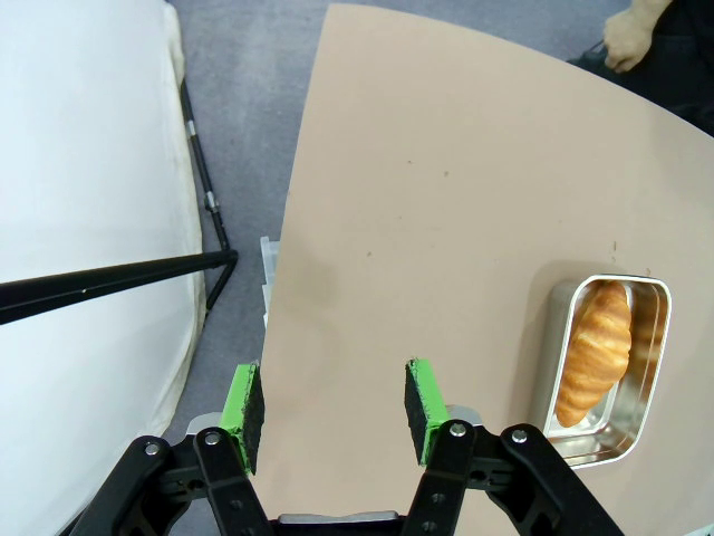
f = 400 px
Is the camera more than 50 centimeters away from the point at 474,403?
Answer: Nope
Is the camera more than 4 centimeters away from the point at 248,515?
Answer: Yep
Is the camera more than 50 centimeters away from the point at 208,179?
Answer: Yep
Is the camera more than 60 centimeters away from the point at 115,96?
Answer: Yep
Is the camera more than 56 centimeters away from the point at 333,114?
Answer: Nope
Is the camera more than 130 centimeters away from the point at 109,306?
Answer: Nope
